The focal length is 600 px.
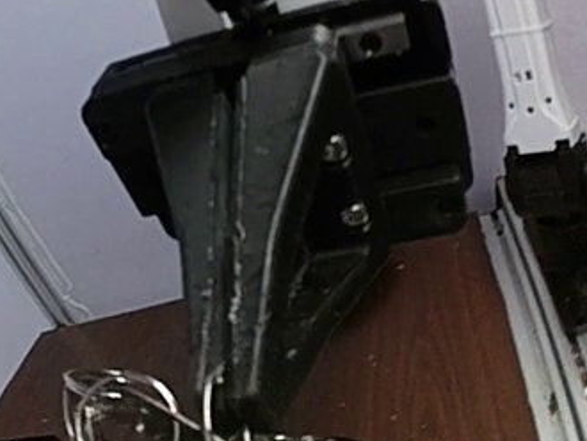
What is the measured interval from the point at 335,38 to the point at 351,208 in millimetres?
41

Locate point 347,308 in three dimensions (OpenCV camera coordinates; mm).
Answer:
(13, 21, 141)

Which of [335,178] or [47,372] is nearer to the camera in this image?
[335,178]

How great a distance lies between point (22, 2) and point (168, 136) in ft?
2.370

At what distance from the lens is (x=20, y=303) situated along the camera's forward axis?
90.9cm

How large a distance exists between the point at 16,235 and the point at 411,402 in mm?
689

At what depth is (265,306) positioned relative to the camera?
107 mm

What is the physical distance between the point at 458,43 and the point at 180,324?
1.653ft

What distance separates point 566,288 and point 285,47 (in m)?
0.495

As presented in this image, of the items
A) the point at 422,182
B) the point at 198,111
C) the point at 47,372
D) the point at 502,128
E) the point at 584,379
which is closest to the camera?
the point at 198,111

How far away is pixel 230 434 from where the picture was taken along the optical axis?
0.100 meters

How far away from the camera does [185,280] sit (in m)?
0.114

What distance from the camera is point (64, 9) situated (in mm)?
712

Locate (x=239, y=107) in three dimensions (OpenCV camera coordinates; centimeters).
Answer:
(-1.2, -2.5, 13.1)

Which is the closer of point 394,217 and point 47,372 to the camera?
point 394,217

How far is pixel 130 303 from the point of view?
37.84 inches

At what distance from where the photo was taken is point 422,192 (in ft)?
0.521

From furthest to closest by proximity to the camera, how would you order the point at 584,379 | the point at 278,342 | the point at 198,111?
the point at 584,379
the point at 198,111
the point at 278,342

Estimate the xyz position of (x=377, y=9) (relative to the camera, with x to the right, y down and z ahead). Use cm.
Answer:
(2.2, -5.3, 14.4)

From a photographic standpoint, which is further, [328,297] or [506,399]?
[506,399]

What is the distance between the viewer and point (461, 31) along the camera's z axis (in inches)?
26.05

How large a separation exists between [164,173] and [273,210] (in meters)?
0.029

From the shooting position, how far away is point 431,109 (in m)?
0.149
